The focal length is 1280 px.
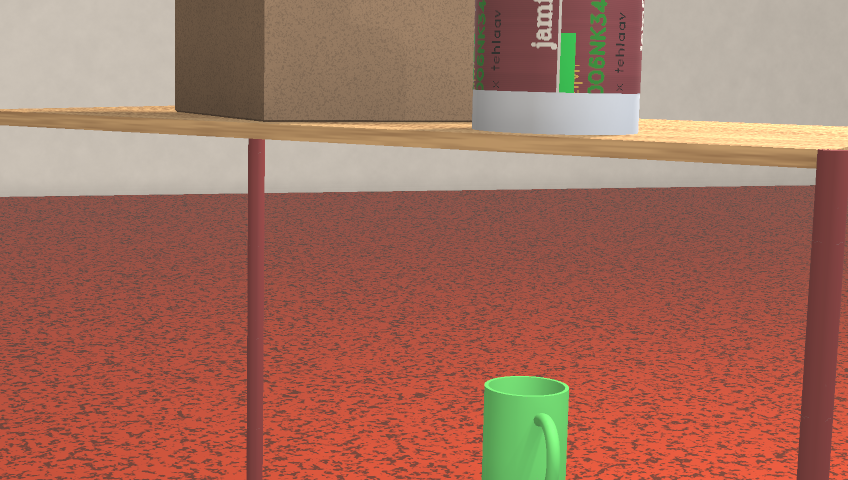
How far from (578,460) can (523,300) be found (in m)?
0.788

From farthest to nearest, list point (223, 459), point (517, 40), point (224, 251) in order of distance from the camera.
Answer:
point (224, 251) > point (223, 459) > point (517, 40)

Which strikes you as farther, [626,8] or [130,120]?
[130,120]

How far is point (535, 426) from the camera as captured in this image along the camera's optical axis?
0.960 metres

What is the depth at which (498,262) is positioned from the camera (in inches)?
89.34

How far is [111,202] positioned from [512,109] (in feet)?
9.064

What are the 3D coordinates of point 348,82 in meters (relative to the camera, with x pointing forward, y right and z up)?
(0.523, -0.031, 0.065)

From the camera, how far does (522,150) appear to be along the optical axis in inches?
17.58

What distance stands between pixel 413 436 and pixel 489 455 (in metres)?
0.205

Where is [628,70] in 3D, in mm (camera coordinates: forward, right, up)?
(467, 75, 62)

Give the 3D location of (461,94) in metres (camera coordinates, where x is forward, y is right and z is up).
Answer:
(0.551, 0.016, 0.063)

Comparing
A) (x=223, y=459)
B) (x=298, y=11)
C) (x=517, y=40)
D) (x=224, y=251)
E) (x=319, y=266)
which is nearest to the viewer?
(x=517, y=40)

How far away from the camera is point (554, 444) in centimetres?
92.9

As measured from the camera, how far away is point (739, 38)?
3.939 metres

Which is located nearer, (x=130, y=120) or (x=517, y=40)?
(x=517, y=40)

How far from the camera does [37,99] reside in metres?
3.182

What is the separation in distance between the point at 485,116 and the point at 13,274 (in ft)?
5.541

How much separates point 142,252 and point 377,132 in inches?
74.13

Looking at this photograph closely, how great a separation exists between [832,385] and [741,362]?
114.0 centimetres

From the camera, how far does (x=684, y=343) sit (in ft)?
5.294

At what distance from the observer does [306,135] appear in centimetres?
48.6

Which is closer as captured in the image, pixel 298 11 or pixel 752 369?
pixel 298 11

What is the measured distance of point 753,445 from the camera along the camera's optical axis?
1.171 m
